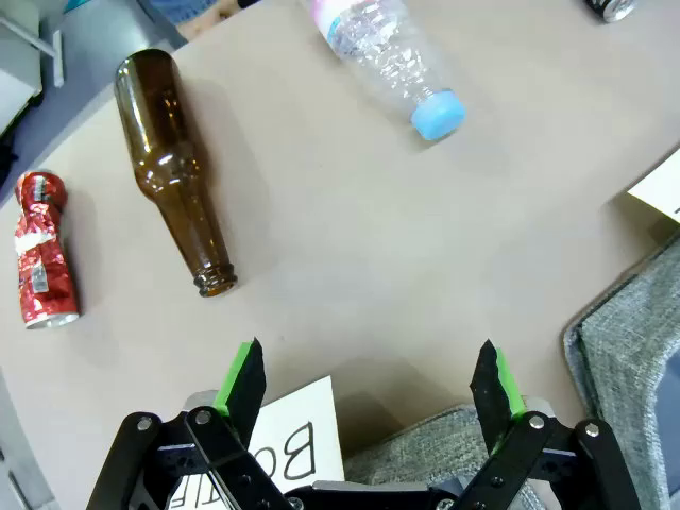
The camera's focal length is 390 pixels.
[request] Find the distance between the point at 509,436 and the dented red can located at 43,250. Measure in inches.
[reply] 12.2 inches
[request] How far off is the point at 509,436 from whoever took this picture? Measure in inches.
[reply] 3.4 inches
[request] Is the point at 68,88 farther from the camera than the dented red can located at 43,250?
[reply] yep
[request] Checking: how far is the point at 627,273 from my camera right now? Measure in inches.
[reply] 8.0 inches
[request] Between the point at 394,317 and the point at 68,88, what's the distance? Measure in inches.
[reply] 61.6 inches
